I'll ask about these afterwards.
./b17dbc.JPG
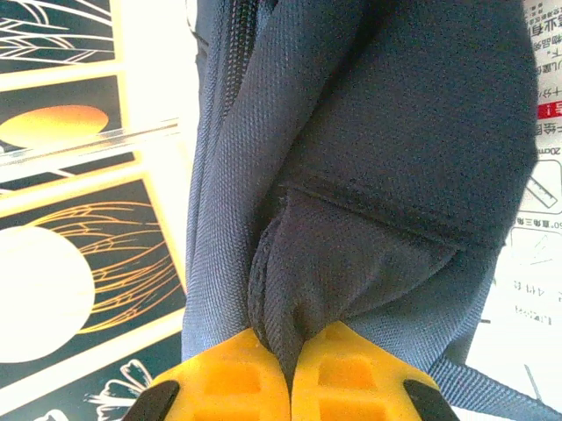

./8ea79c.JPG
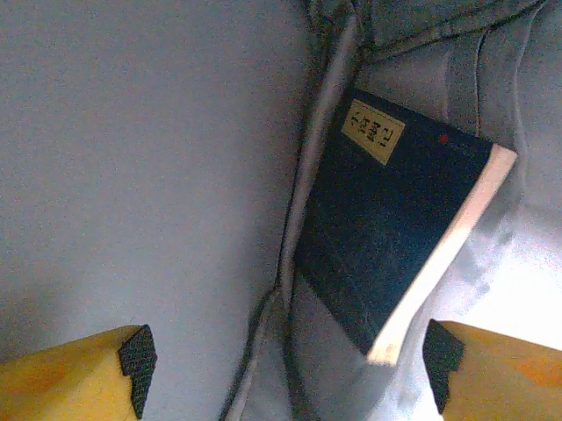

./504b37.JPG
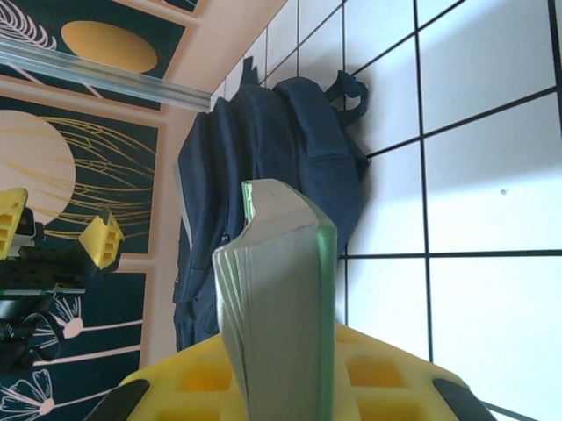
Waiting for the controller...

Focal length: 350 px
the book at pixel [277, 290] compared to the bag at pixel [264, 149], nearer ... The book
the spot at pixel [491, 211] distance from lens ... 23.8 cm
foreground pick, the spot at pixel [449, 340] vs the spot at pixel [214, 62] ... The spot at pixel [449, 340]
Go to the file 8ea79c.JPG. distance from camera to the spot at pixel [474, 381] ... 7.0 cm
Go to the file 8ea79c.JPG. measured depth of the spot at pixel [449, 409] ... 8.1 cm
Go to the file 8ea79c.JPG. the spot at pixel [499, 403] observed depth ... 6.2 cm
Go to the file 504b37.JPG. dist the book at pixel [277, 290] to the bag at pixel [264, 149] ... 27.4 cm
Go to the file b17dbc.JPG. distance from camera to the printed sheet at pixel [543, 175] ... 15.1 cm
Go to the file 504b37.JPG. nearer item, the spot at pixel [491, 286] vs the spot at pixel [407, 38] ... The spot at pixel [491, 286]
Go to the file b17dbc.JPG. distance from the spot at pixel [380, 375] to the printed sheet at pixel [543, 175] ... 13.9 cm
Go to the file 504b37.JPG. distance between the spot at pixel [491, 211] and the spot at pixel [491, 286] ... 5.1 cm
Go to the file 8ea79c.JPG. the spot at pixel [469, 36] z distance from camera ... 19.9 cm
